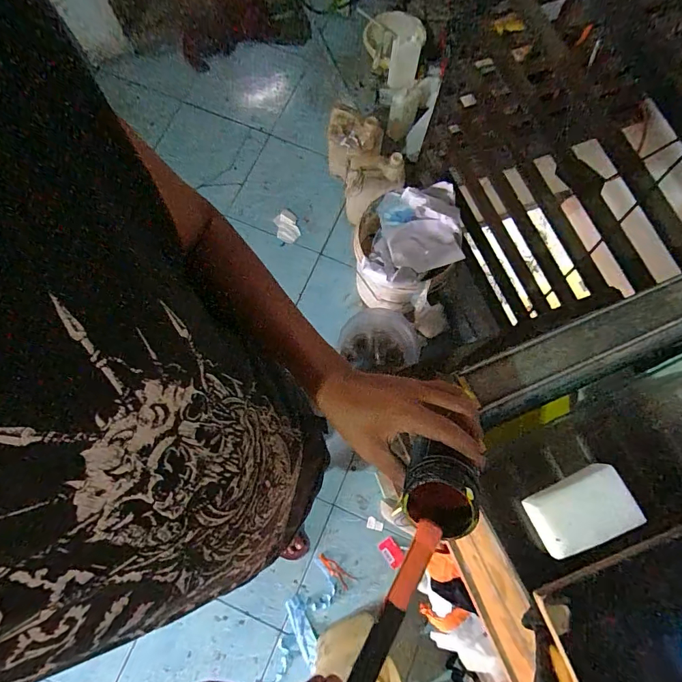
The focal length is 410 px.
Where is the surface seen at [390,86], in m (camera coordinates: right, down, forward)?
(0.193, -0.996, 1.603)

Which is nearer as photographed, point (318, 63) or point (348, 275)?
point (348, 275)

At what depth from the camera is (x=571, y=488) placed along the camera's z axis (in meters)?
0.397

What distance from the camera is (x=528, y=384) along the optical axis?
412 mm

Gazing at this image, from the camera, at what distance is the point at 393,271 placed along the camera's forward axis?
3.638 ft

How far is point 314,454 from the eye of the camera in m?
0.577

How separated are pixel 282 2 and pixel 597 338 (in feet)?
6.391

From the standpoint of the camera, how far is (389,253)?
1.160 meters

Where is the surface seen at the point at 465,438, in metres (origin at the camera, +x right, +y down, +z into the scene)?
(0.097, 0.076, 0.319)

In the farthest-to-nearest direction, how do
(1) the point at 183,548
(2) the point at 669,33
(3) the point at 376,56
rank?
(3) the point at 376,56
(2) the point at 669,33
(1) the point at 183,548

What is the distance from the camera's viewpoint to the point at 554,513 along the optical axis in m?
0.394

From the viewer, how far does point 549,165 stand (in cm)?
95.3

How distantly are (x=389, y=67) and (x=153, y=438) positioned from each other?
5.710 feet

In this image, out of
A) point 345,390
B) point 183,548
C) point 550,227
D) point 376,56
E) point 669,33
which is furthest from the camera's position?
point 376,56

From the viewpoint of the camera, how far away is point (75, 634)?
236 millimetres

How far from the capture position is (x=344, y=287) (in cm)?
151.9

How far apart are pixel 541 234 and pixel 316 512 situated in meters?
1.078

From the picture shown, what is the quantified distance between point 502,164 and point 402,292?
1.581 feet

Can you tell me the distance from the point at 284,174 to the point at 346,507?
4.156 feet

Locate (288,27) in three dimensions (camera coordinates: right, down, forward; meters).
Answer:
(-0.220, -1.302, 1.701)

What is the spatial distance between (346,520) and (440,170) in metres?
1.169

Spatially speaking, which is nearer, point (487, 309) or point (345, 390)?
point (345, 390)

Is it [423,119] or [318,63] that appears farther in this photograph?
[318,63]
